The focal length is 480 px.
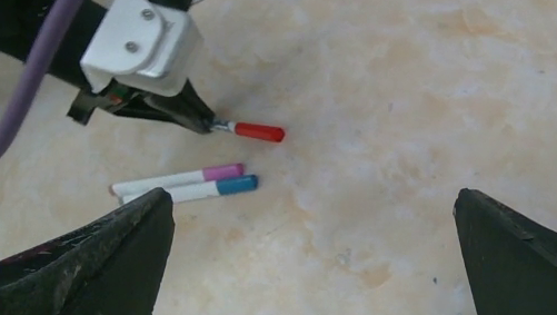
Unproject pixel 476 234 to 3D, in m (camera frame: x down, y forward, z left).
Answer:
(0.021, 0.126, -0.054)

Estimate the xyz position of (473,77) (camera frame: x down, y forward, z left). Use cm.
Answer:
(-5.9, 34.2, -14.5)

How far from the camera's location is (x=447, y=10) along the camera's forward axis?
1.232 feet

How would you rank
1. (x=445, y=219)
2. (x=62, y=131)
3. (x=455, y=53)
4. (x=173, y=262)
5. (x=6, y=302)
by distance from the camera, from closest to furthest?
(x=6, y=302), (x=445, y=219), (x=455, y=53), (x=173, y=262), (x=62, y=131)

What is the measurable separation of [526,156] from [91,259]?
284mm

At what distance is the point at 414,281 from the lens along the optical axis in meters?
0.299

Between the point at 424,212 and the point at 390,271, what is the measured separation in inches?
1.76

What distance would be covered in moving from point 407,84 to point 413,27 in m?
0.056

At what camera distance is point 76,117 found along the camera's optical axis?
13.74 inches

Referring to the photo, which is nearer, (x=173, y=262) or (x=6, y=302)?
(x=6, y=302)

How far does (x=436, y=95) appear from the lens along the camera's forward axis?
347mm

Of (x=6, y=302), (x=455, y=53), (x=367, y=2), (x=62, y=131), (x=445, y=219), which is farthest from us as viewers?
(x=62, y=131)

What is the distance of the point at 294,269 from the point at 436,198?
109 mm

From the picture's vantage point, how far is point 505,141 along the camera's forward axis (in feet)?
1.021

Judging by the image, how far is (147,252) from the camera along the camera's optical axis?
13.1cm

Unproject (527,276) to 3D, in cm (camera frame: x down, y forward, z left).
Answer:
(2.5, 9.5, -5.1)

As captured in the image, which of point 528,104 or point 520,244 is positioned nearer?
point 520,244

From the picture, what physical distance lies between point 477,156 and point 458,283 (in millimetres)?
86

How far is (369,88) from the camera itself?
374 mm

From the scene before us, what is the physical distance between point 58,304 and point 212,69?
0.381 m

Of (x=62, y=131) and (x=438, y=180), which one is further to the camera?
(x=62, y=131)

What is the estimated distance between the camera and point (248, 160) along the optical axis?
39.2cm

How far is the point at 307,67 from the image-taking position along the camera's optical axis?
40.9 centimetres
